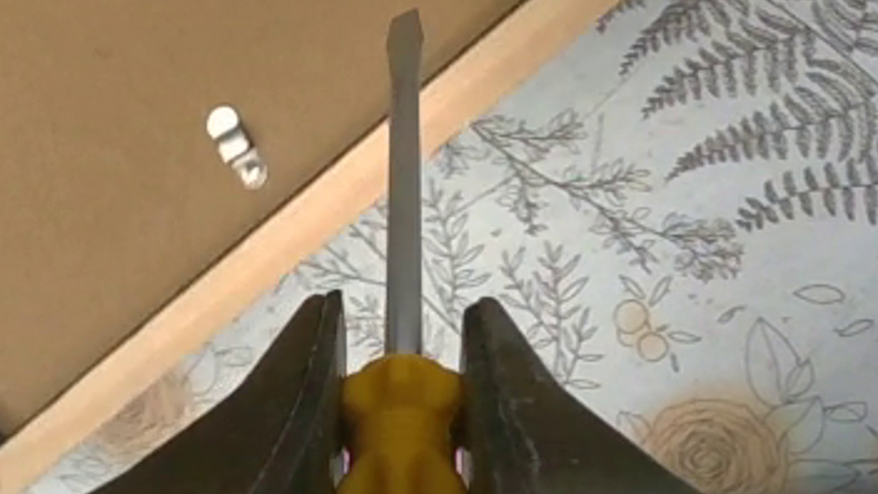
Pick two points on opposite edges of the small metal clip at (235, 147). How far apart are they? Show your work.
Actual span ≈ 2.4 cm
Opposite edges: (215, 108), (257, 188)
Span in pixels = sqrt((257 - 215)^2 + (188 - 108)^2) = 90 px
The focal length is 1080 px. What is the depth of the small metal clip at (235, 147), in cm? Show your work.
Depth = focal length * actual span / span in pixels = 1080 * 2.4 / 90 = 28.8 cm
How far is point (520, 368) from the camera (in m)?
0.111
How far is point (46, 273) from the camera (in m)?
0.312
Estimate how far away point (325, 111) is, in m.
0.287
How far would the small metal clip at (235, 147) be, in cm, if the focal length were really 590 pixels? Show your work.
Depth = focal length * actual span / span in pixels = 590 * 2.4 / 90 = 15.7 cm
